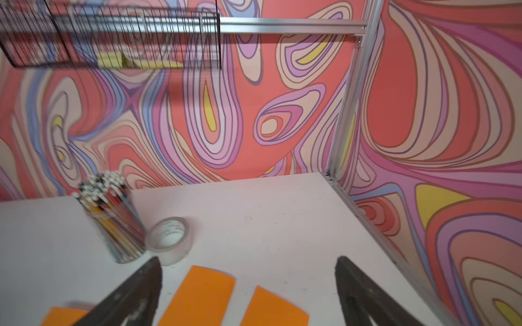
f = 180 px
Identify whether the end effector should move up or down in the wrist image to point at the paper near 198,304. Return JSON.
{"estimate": "down"}

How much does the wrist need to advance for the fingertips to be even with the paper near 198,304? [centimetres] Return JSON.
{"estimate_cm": 13.7}

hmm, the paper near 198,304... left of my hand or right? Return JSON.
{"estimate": "left"}

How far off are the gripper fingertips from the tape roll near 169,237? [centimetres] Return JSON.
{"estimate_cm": 44.6}

